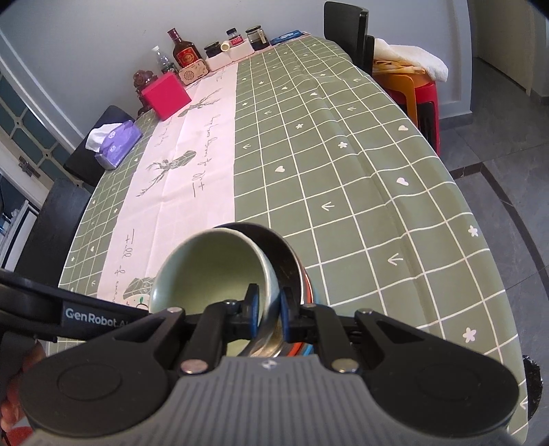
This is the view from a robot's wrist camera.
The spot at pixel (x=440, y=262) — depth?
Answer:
20.7 centimeters
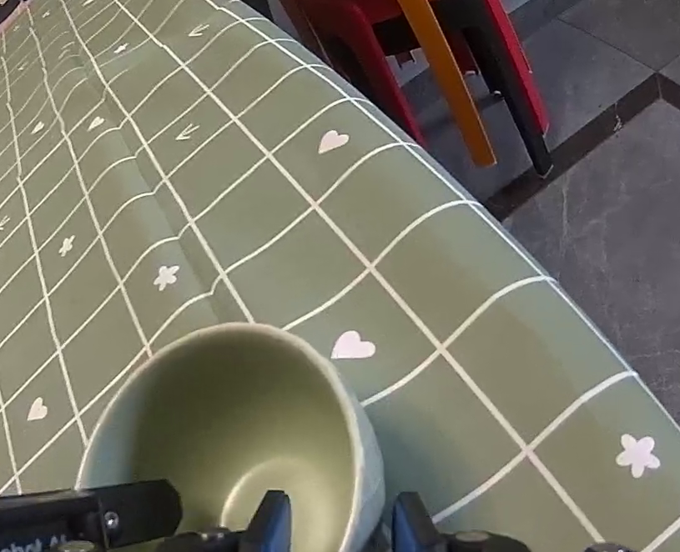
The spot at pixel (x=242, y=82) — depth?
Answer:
35.0 centimeters
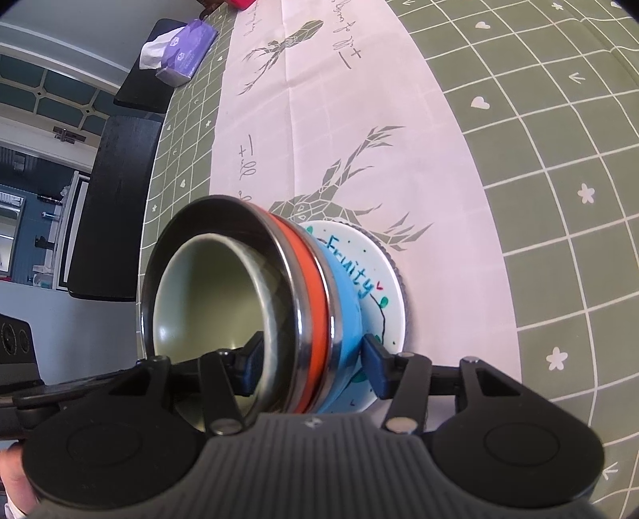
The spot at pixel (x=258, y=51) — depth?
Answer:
37.6 centimeters
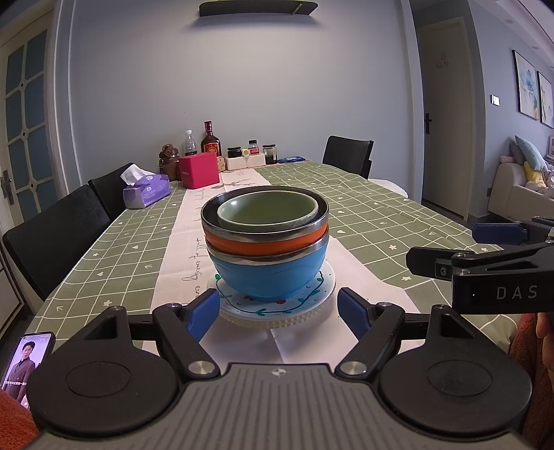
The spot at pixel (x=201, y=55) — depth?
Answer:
103.9 centimeters
